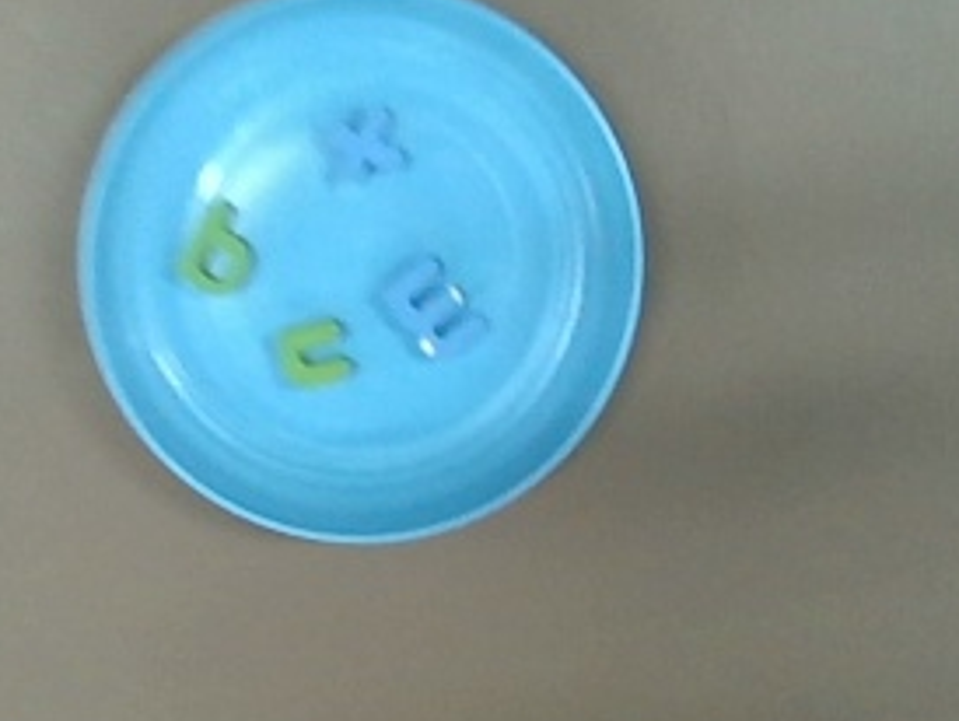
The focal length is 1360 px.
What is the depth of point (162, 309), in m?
0.502
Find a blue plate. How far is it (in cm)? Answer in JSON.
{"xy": [362, 253], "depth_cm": 50.3}
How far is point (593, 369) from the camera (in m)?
0.495
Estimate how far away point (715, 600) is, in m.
0.534
